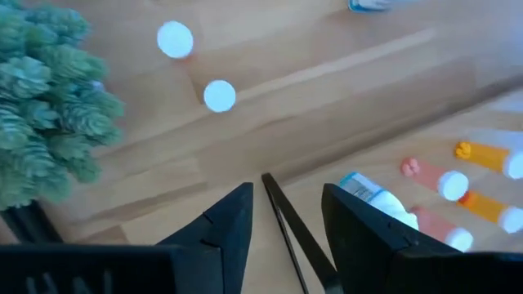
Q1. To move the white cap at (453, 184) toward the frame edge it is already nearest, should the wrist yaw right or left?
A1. left

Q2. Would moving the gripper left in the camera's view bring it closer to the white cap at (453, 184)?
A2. no

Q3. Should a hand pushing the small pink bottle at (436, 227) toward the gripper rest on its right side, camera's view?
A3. yes

